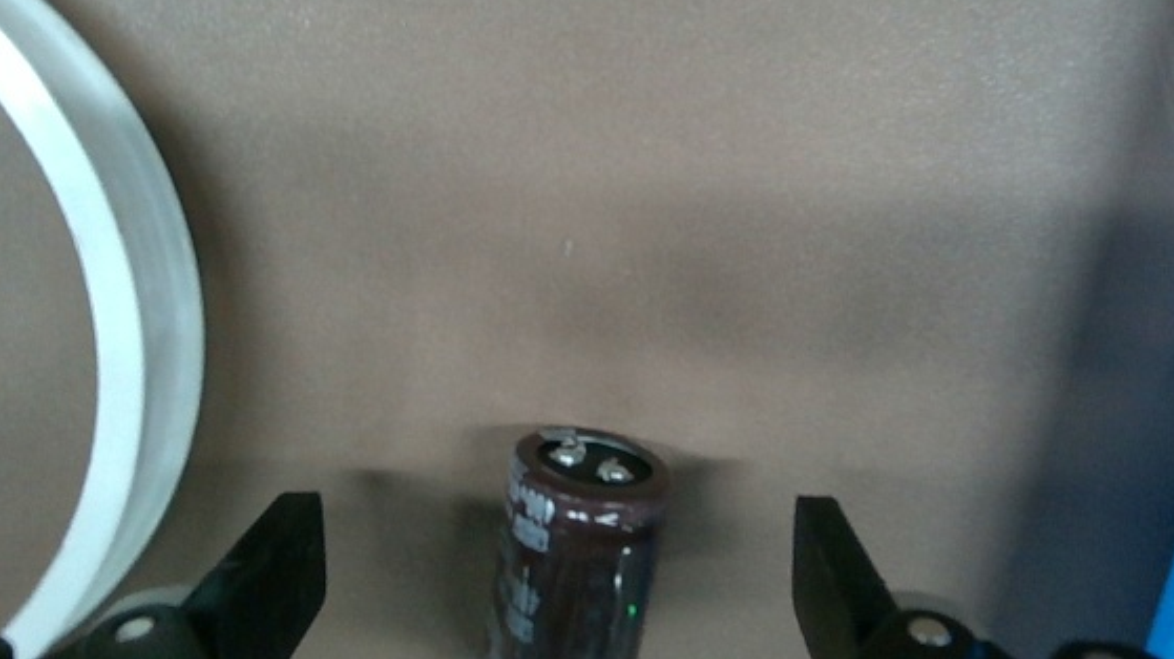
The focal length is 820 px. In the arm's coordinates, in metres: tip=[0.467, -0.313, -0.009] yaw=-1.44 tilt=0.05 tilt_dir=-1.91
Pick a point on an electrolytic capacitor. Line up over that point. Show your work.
Electrolytic capacitor: at (565, 605)
Spot straight below the gripper: (558, 541)
Gap right in the picture: about 0.002 m
Gap up in the picture: about 0.005 m (as if seen from straight overhead; perspective puts the point's pixel below the landing spot)
Picture right, in the arm's axes = (cos(yaw), sin(yaw)) = (cos(-1.44), sin(-1.44)) = (0.130, -0.991)
Picture up, in the arm's axes = (-sin(yaw), cos(yaw)) = (0.991, 0.130)
Move = gap right * picture right + gap up * picture up = 0.002 * (0.130, -0.991) + 0.005 * (0.991, 0.130) = (0.005, -0.001) m
Target = tip + move = (0.467, -0.313) + (0.005, -0.001) = (0.472, -0.314) m
Distance to move = sqrt(0.005^2 + (-0.001)^2) = 0.005 m
Already lined up (within 0.02 m)? 0.005 < 0.02, so yes
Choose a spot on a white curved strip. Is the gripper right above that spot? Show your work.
White curved strip: at (131, 290)
Spot straight below the gripper: (558, 541)
Gap right in the picture: about -0.065 m
Gap up in the picture: about 0.058 m
Picture right, in the arm's axes = (cos(yaw), sin(yaw)) = (cos(-1.44), sin(-1.44)) = (0.130, -0.991)
Picture up, in the arm's axes = (-sin(yaw), cos(yaw)) = (0.991, 0.130)
Move = gap right * picture right + gap up * picture up = -0.065 * (0.130, -0.991) + 0.058 * (0.991, 0.130) = (0.049, 0.072) m
Target = tip + move = (0.467, -0.313) + (0.049, 0.072) = (0.516, -0.241) m
Distance to move = sqrt(0.049^2 + 0.072^2) = 0.087 m
Lined up (within 0.02 m)? 0.087 >= 0.02, so no
